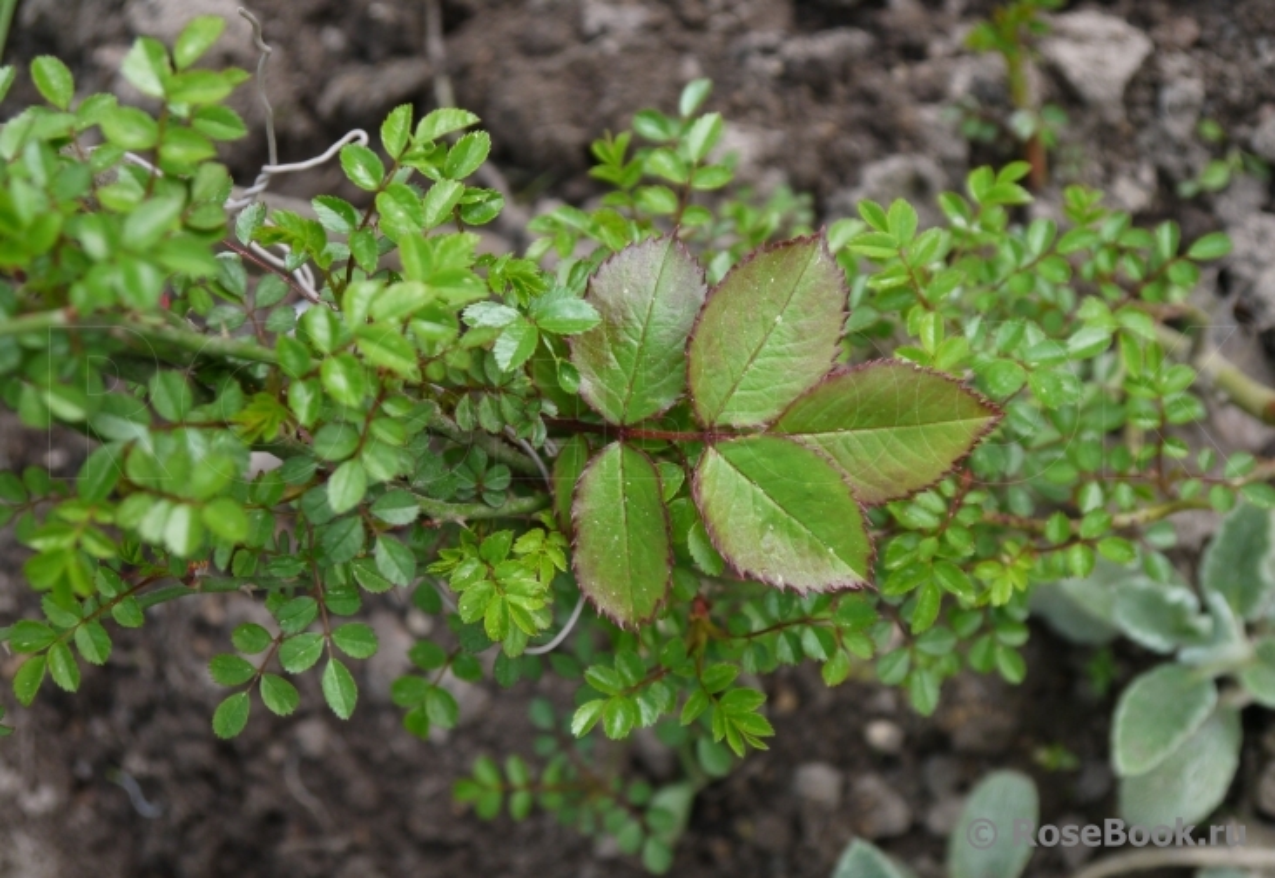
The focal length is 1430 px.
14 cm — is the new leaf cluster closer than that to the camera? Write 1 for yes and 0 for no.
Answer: 0
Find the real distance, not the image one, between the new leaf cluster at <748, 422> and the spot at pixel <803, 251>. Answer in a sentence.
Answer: A string stretched from the new leaf cluster at <748, 422> to the spot at pixel <803, 251> would measure 4 cm.
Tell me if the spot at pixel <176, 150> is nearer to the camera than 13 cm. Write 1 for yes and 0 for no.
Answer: 0
